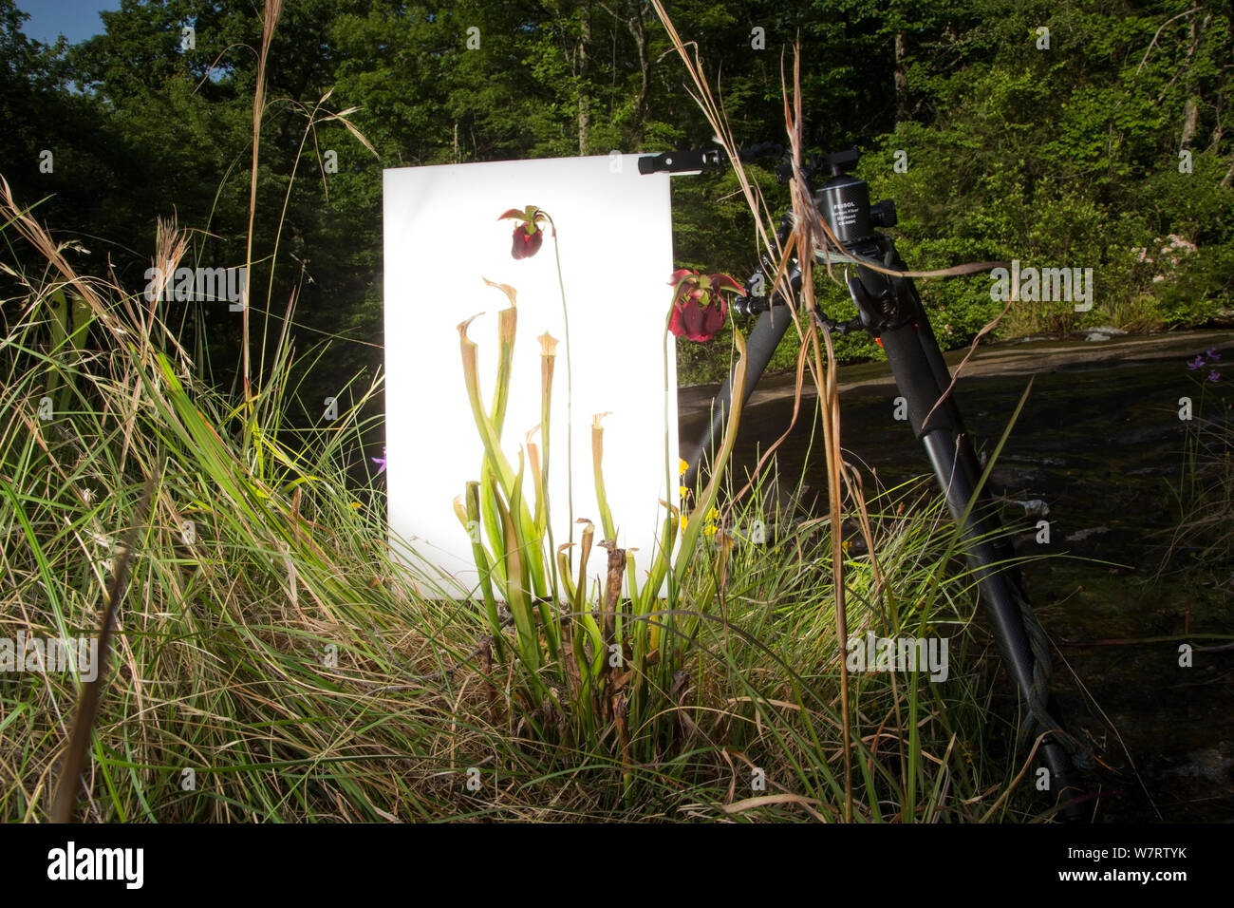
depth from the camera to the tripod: 84.7cm.
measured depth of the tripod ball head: 89.2cm.
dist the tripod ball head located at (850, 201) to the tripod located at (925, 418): 20.6cm.
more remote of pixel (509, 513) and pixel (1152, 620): Pixel (1152, 620).
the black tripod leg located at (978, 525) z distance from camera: 89.3cm.
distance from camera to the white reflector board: 91.4cm.
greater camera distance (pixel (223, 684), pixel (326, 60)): Pixel (326, 60).
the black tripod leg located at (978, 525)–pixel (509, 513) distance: 42.2cm.
